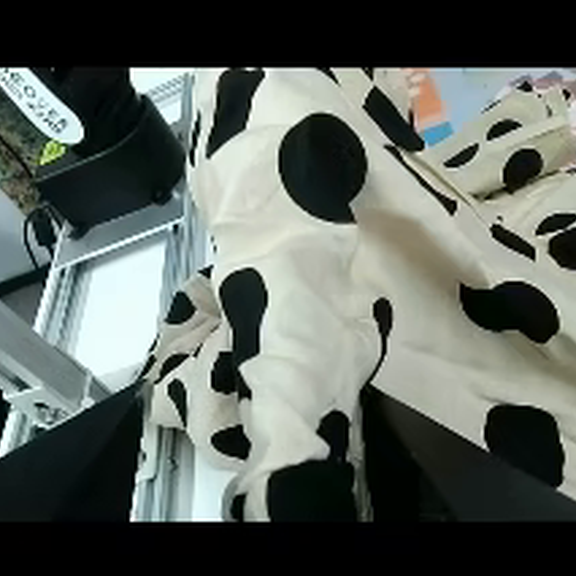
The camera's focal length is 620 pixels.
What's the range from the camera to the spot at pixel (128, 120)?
0.583 m

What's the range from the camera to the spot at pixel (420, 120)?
0.571 m

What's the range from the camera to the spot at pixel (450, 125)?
0.547 m

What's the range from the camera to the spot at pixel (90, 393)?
0.425 m

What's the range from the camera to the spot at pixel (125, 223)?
0.611 m

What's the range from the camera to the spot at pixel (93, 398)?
0.425 m

